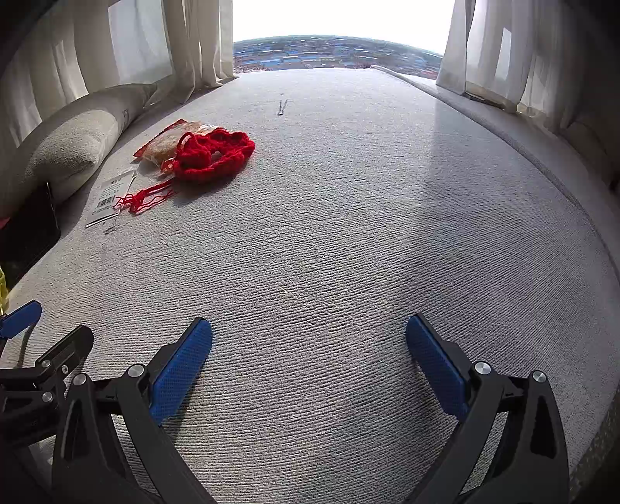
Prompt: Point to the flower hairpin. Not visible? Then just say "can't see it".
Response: can't see it

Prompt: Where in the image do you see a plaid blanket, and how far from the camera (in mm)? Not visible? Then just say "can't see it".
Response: can't see it

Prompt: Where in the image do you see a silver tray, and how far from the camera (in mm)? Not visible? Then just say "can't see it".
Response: can't see it

Prompt: Find the white barcode label and give the pixel. Not visible? Then just say "can't see it".
Response: column 111, row 198

